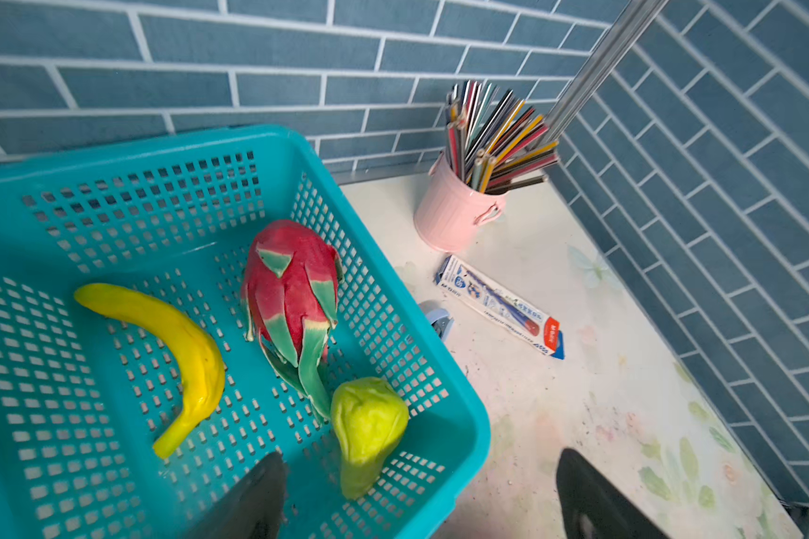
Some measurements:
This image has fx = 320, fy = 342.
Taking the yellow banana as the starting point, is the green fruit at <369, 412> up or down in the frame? down
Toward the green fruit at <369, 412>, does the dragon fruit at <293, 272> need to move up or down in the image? down
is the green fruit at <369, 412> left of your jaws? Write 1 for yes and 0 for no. 1
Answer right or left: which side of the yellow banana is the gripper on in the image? right
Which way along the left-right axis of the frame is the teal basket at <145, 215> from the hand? left
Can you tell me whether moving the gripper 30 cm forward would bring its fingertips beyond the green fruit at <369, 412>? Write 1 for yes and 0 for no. 1
